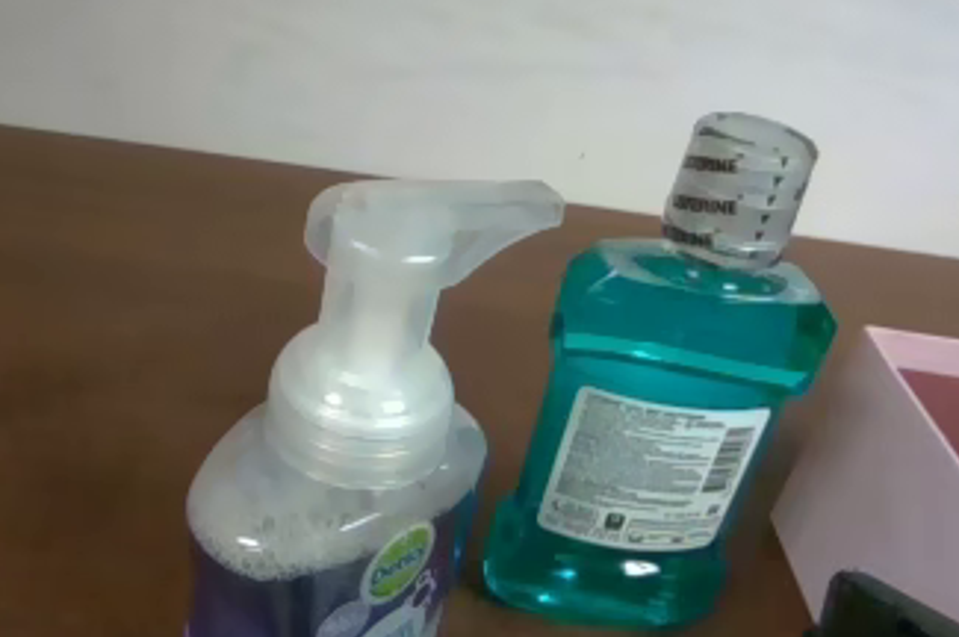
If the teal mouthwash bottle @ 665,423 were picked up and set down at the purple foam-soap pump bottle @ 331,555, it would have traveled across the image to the left.
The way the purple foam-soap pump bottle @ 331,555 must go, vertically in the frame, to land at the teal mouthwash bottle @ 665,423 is up.
